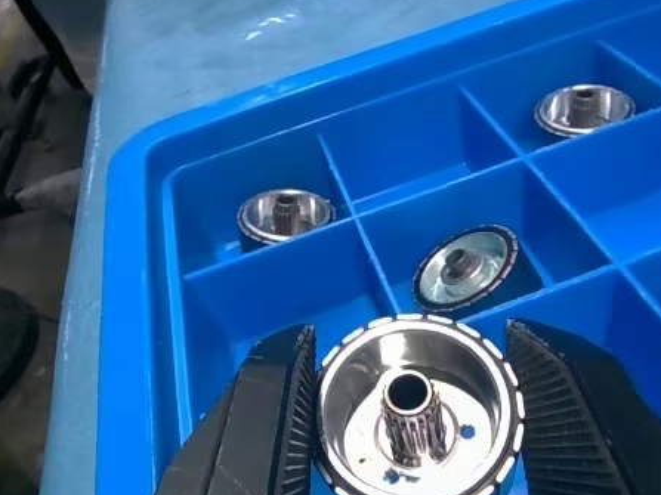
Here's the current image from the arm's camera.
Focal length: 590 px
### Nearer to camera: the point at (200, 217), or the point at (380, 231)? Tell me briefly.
the point at (380, 231)

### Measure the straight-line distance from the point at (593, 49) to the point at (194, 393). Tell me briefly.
approx 189 mm

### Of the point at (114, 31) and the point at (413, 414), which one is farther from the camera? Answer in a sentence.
The point at (114, 31) sits farther back.

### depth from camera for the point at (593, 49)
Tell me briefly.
Looks like 221 mm.

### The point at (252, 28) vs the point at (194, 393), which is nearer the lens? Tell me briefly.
Going with the point at (194, 393).

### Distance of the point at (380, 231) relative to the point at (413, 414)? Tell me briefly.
Close to 104 mm.

